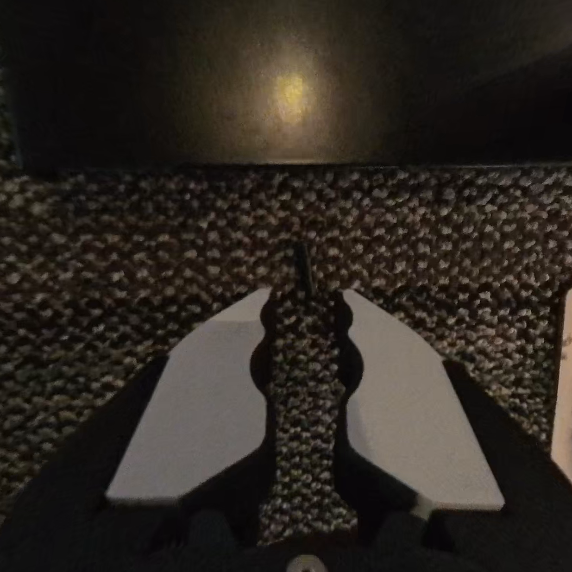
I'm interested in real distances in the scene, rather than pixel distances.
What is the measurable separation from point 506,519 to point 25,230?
18.5 cm

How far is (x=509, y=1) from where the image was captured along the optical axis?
13.2 cm

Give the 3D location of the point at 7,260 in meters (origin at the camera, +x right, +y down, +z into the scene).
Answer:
(-0.113, -0.009, 0.161)

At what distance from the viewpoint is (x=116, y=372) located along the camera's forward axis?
16.8 cm

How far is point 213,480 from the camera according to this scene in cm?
6.3

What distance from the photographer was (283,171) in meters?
0.162

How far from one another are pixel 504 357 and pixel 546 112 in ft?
0.348

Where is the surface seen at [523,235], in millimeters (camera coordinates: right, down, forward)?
(110, -22, 168)

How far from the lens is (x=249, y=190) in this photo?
0.162 metres

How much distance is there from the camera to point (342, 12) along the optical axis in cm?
13.0

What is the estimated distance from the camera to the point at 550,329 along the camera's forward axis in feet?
0.570

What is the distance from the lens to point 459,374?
8.7 cm

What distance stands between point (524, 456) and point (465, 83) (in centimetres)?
12.5

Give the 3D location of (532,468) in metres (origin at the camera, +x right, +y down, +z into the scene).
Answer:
(0.046, 0.034, 0.064)

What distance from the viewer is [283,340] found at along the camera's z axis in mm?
170

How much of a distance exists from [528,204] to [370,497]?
15.7cm
